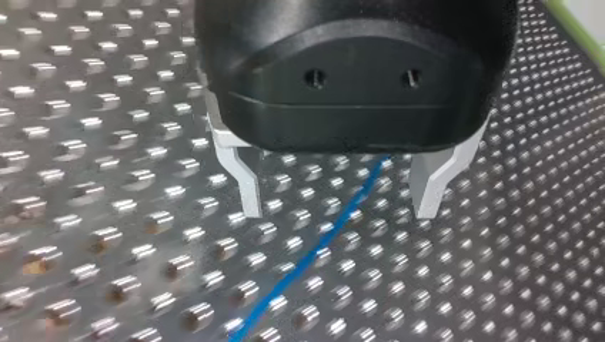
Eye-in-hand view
Any idea how far point (54, 265) is from point (570, 27) (mm)? Roughly 562 mm
Which is farther away in this picture, point (534, 16) or point (433, 315)? Point (534, 16)
What's the z-distance of point (314, 238) from the camera (mm)? Roughly 200 mm
If I'm looking through this camera, how far away is point (54, 265) (mm)? Roughly 148 mm
Checking: how far is point (570, 27) from my camera right now (mm)? Roughly 498 mm
Order point (404, 137) and point (112, 44) by distance to the camera: which is closest? Point (404, 137)
How far from point (433, 315) is point (404, 137) (mm)? Roughly 146 mm
